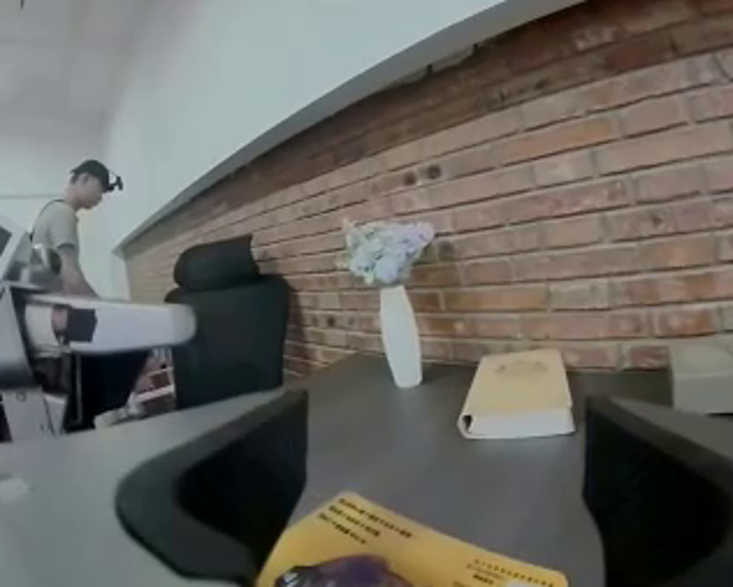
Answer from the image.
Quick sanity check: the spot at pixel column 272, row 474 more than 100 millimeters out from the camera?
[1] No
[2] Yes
[1] No
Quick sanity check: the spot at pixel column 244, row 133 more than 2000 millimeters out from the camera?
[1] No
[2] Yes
[1] No
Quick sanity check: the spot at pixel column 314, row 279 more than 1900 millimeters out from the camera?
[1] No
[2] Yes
[1] No
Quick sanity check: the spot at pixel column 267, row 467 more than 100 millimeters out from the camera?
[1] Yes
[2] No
[2] No
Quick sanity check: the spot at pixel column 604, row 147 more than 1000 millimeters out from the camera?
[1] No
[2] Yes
[1] No
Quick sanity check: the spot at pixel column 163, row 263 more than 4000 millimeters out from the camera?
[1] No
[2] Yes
[1] No
